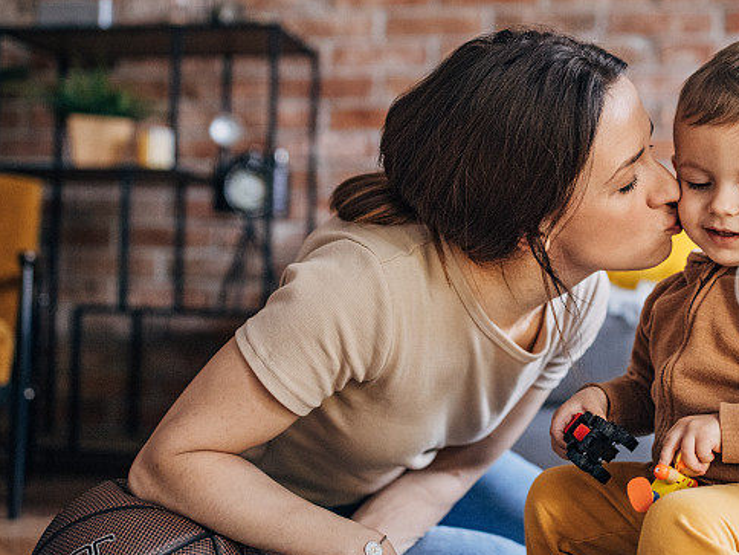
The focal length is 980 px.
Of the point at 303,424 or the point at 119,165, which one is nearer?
the point at 303,424

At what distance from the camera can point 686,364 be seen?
103cm

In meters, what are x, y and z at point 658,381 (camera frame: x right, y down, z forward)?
(0.33, 0.12, 1.08)

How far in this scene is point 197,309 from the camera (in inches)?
112

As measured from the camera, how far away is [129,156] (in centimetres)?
290

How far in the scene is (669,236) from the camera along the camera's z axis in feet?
3.51

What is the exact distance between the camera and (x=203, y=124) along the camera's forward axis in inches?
127

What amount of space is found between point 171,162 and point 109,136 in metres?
0.19

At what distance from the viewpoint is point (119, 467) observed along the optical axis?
2.81 metres

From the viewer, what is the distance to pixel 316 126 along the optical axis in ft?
10.3

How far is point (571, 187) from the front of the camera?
105cm

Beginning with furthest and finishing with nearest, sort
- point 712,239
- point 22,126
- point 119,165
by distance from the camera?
point 22,126 → point 119,165 → point 712,239

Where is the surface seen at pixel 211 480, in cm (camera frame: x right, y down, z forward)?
(-16, 21, 102)

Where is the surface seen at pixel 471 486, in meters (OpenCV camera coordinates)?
(0.15, 0.31, 1.43)

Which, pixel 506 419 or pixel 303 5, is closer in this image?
pixel 506 419

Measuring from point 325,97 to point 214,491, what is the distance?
226 centimetres

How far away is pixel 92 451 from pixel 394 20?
1571 millimetres

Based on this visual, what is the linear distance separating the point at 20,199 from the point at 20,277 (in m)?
0.22

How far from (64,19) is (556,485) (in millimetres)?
2372

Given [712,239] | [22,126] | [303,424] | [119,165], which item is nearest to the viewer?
[712,239]

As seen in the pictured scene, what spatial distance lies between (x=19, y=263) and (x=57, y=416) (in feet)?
3.07

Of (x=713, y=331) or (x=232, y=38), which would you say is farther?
(x=232, y=38)

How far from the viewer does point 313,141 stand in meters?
3.12
